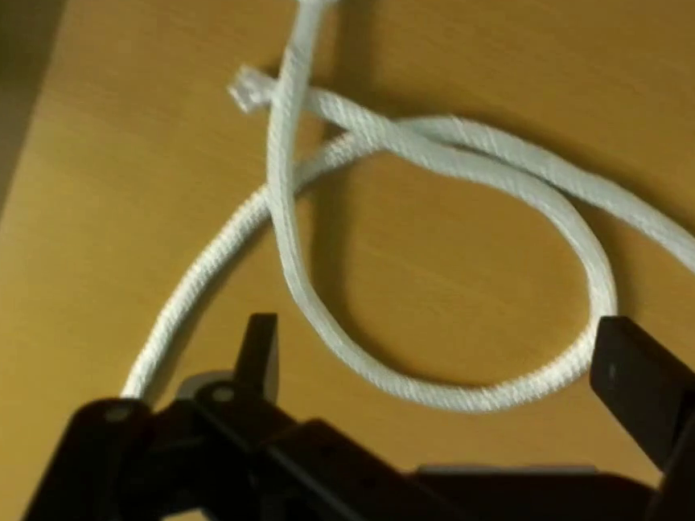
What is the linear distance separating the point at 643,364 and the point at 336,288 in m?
0.24

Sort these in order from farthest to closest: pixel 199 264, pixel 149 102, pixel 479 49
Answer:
pixel 199 264 → pixel 149 102 → pixel 479 49

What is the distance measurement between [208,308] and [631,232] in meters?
0.26

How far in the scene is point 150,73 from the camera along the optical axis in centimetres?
32.3

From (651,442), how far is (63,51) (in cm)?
33.2

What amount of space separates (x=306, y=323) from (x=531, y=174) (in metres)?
0.16

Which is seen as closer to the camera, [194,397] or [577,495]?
[577,495]

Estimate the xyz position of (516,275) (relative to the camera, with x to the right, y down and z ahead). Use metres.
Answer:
(0.100, 0.009, 0.353)

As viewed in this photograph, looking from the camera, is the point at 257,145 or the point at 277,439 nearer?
the point at 277,439

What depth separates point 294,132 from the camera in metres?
0.32

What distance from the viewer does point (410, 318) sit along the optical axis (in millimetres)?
370

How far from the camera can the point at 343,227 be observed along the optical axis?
35.0 centimetres

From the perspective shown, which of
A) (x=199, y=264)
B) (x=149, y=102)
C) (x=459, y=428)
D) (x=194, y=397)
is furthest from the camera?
(x=459, y=428)

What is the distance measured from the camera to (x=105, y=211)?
0.36 metres

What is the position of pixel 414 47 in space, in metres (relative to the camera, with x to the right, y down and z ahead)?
(0.035, -0.111, 0.307)

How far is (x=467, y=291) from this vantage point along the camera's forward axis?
0.36m

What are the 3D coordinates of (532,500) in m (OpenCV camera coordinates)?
(0.028, 0.036, 0.091)

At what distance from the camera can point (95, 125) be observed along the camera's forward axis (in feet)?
1.11

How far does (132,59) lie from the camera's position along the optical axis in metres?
0.32

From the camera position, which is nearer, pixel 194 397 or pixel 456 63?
pixel 194 397

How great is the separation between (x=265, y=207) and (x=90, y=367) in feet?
0.59

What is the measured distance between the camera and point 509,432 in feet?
1.30

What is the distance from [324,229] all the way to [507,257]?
108 mm
